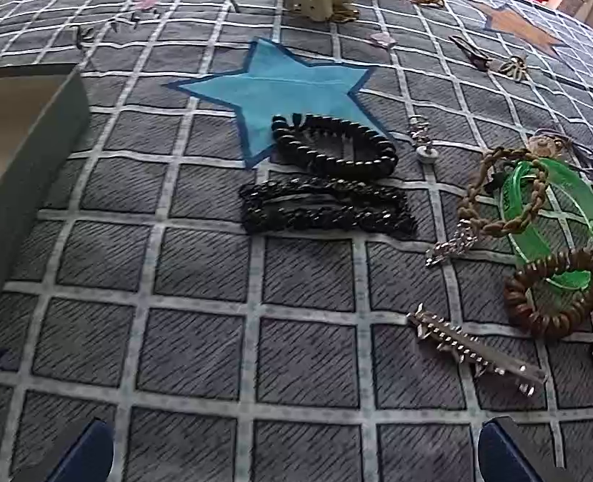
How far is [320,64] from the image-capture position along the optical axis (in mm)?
278

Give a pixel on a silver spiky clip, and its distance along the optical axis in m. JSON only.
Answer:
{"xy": [476, 351], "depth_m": 0.160}

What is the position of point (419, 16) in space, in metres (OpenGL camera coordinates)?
(0.113, 0.213, -0.364)

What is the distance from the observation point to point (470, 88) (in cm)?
28.9

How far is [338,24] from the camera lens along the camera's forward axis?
32.4 centimetres

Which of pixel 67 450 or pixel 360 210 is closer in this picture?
pixel 67 450

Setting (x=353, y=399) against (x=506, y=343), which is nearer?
(x=353, y=399)

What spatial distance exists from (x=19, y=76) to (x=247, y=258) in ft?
0.547

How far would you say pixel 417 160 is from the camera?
0.759ft

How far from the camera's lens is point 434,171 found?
22.6 cm

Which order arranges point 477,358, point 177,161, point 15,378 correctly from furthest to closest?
point 177,161
point 477,358
point 15,378

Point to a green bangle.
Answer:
(554,212)

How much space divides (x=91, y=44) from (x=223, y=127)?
0.145 m

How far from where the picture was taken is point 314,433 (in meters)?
0.140

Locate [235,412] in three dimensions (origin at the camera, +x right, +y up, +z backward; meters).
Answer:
(-0.021, -0.058, -0.141)

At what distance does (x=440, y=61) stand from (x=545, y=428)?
272 millimetres

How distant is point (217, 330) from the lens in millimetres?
158

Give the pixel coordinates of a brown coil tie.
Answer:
(558,290)

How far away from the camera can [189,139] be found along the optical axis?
0.218 metres

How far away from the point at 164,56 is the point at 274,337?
0.208 m
